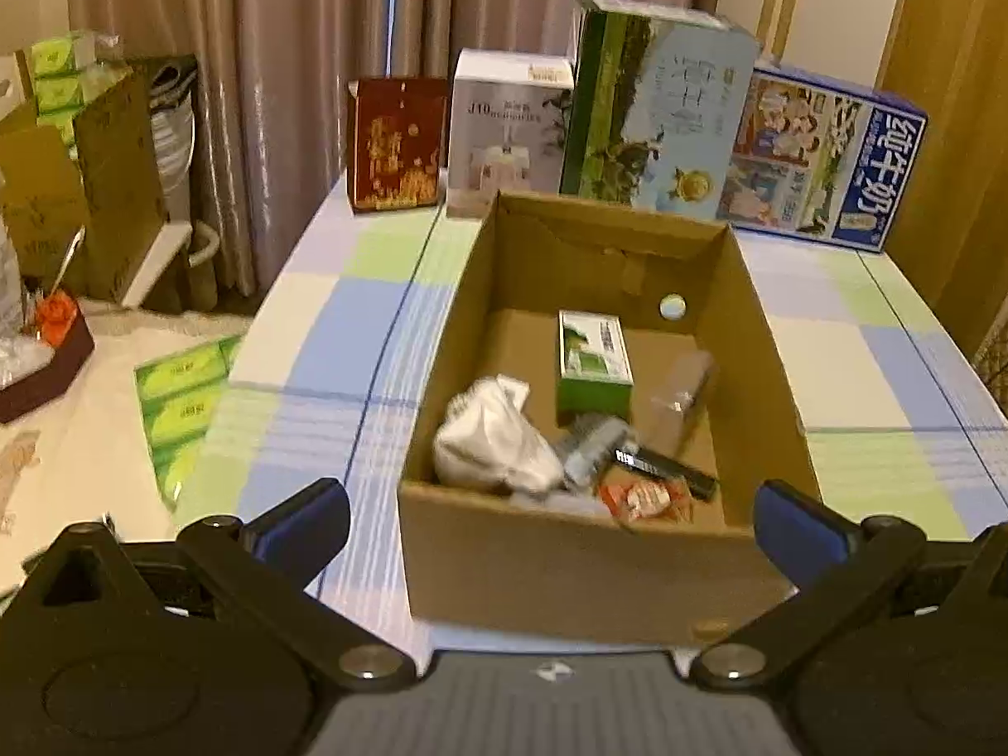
> Which way, left or right, should the cardboard box at (824, 154) be dragged across the image to reach the small green carton at (594, 382)?
Options: right | left
left
> To put the small green carton at (594, 382) at the cardboard box at (824, 154), which way in the frame must it move? Answer with up or down.
Options: up | down
up
> Okay, so there's the small green carton at (594, 382). Is the cardboard box at (824, 154) farther from the camera than that, or closer?
Options: closer | farther
farther
> Compared with 3 centimetres, is the small green carton at (594, 382) narrower?
Options: Yes | No
No
